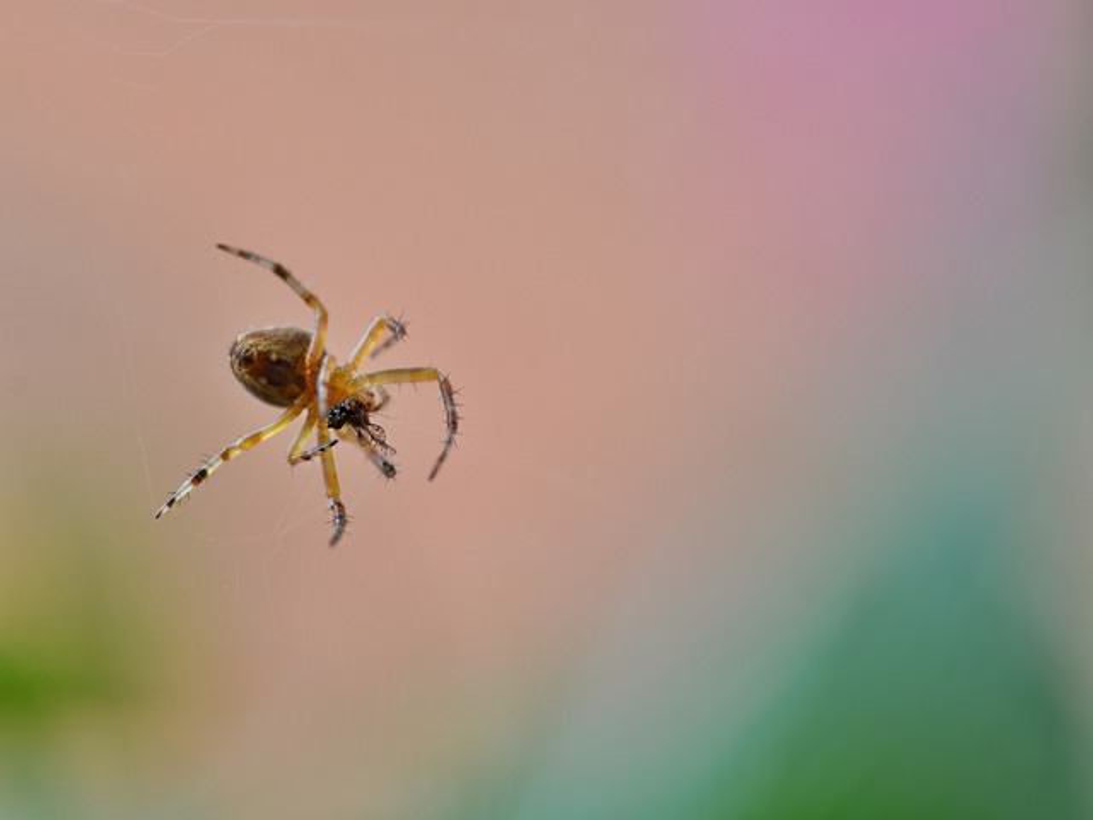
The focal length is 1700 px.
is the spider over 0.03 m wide nope
